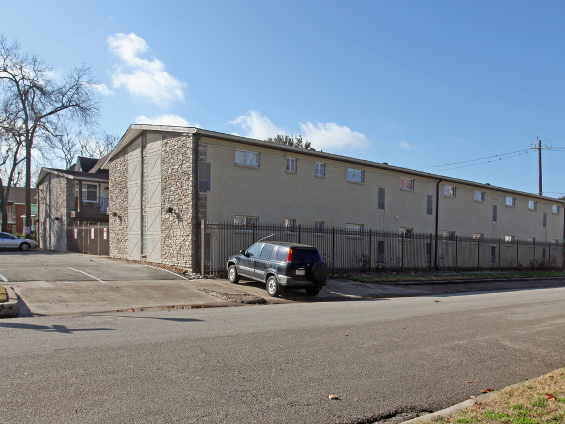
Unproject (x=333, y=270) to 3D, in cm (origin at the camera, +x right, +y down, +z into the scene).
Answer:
(223, 253, 2009)

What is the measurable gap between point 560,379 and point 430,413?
79.6 inches

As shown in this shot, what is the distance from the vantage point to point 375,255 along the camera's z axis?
23.4m

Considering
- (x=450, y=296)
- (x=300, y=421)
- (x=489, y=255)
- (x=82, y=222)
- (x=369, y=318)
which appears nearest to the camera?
(x=300, y=421)

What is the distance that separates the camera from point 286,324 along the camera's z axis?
8.66 metres

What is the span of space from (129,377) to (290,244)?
29.6 feet

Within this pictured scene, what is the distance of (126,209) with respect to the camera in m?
24.6

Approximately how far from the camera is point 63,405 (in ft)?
14.0

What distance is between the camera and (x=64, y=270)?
16912 millimetres

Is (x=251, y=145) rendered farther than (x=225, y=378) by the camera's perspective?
Yes

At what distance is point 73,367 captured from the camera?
5386 millimetres

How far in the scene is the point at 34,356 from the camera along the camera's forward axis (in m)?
5.84

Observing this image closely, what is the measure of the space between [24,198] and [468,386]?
217 ft

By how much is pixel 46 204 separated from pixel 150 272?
26.9m

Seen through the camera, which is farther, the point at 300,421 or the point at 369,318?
the point at 369,318

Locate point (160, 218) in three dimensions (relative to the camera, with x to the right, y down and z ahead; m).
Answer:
(-5.33, 0.27, 20.75)

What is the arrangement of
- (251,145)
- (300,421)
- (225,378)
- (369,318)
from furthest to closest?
(251,145) → (369,318) → (225,378) → (300,421)

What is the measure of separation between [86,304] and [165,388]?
7233mm

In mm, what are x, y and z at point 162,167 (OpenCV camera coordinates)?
(-5281, -1965, 20870)

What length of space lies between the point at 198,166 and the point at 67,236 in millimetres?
20627

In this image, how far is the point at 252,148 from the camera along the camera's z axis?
66.4ft

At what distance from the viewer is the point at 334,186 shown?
23387mm
